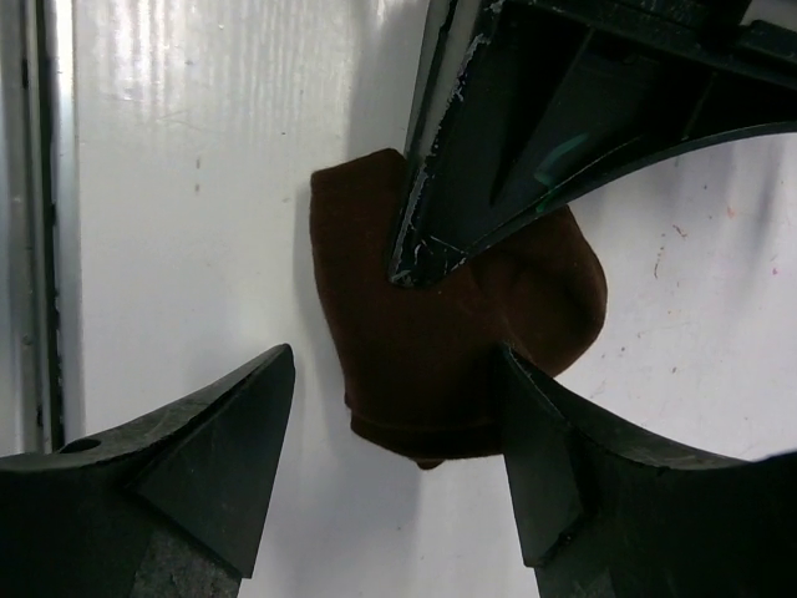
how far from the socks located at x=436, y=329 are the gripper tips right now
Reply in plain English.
The separation between the fingertips and the socks located at x=436, y=329 measures 0.6 inches.
